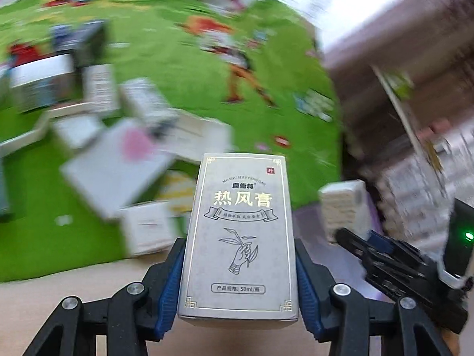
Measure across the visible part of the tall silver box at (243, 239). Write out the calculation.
Physical size: about 5.0 cm
Edge pixels: (187, 237), (293, 242)
Size in pixels = sqrt((293 - 187)^2 + (242 - 237)^2) = 106 px
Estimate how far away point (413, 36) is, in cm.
63.6
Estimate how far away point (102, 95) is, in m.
0.224
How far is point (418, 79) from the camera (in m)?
1.065
